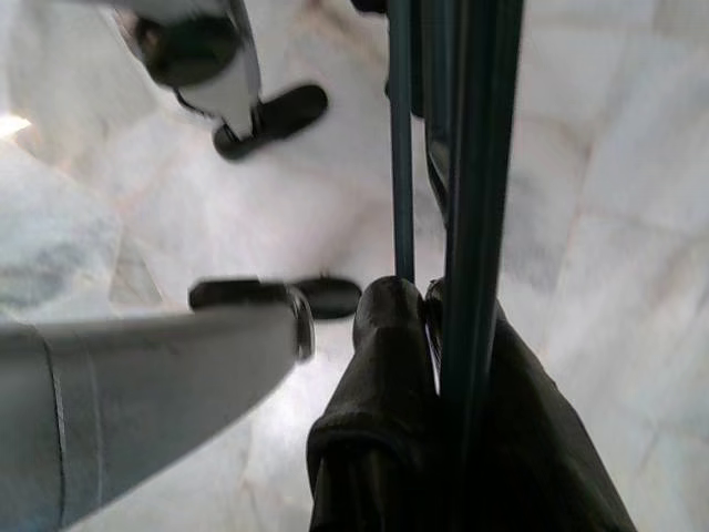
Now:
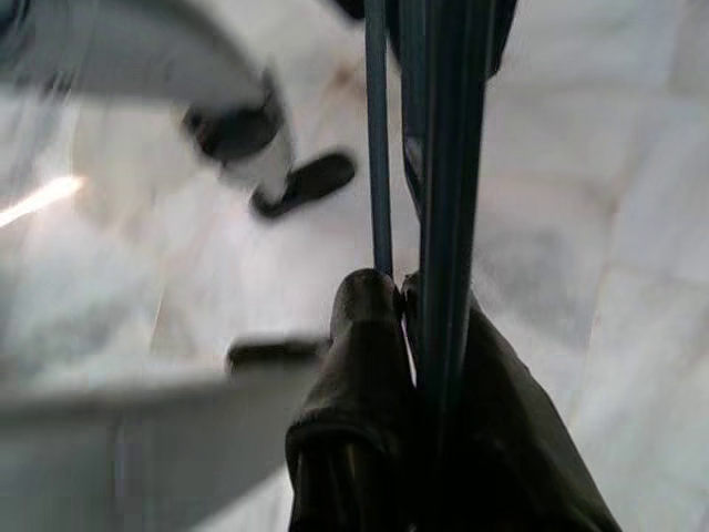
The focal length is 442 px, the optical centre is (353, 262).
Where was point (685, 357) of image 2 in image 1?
[645, 299]
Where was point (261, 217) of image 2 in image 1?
[226, 154]
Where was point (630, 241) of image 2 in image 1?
[603, 185]
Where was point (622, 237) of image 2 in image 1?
[595, 182]
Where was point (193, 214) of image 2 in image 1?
[150, 151]
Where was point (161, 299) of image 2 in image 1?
[119, 242]
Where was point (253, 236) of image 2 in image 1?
[217, 175]
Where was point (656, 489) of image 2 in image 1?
[608, 421]
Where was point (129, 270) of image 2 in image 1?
[81, 211]
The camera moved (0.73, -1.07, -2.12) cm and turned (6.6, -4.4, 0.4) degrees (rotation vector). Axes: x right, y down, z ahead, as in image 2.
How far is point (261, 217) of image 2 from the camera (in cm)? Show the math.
In image 1: (226, 154)
Lens distortion: small
With the camera's turn undone = (226, 154) rotated by (-6.6, 4.4, -0.4) degrees = (264, 209)
Parallax in y = 209 - 217 = -8 px, too small to triangulate
Depth ≈ 72.1 cm
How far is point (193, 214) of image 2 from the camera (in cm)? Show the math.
In image 1: (150, 151)
Lens distortion: small
With the camera's turn undone = (150, 151) rotated by (-6.6, 4.4, -0.4) degrees = (193, 208)
Parallax in y = 208 - 214 = -6 px, too small to triangulate
Depth ≈ 77.4 cm
